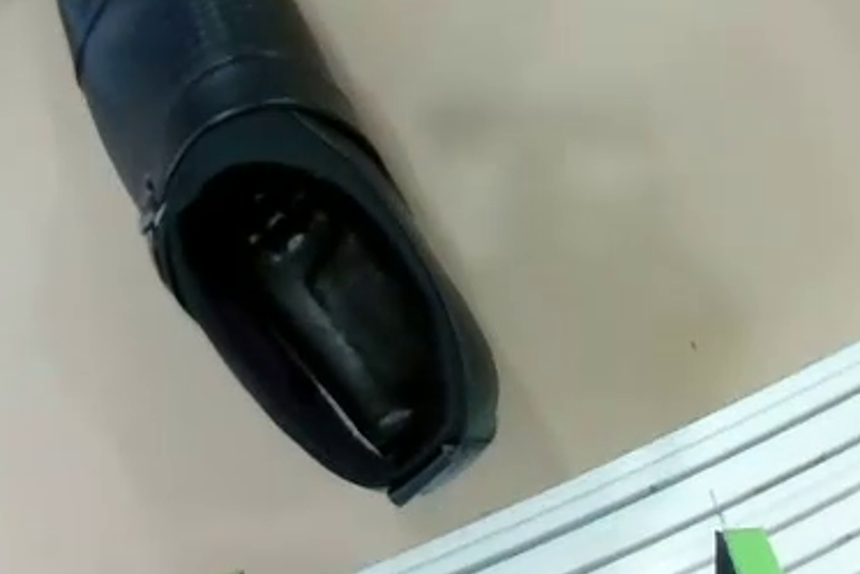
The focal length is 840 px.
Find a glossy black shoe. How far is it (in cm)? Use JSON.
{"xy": [275, 217], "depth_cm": 28.7}
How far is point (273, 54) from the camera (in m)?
0.24
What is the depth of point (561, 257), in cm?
32.2
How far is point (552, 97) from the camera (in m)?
0.31
